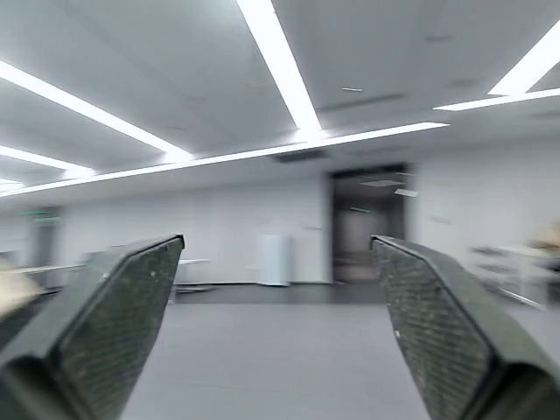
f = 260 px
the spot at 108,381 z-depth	6.2cm.
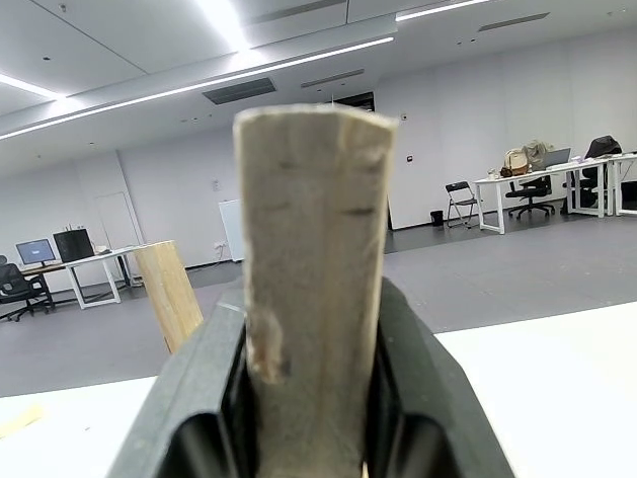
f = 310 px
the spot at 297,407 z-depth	6.1cm.
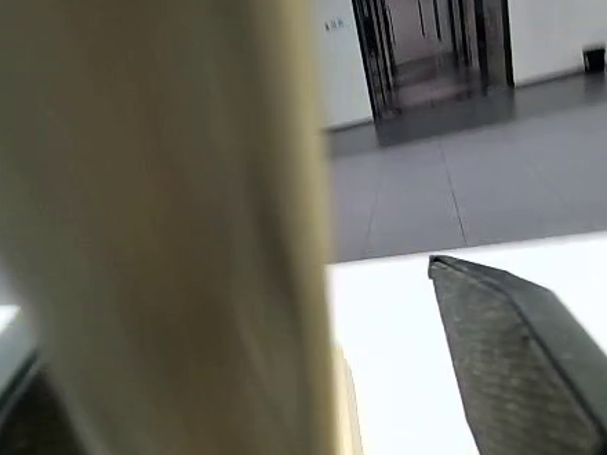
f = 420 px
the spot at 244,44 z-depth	4.4cm.
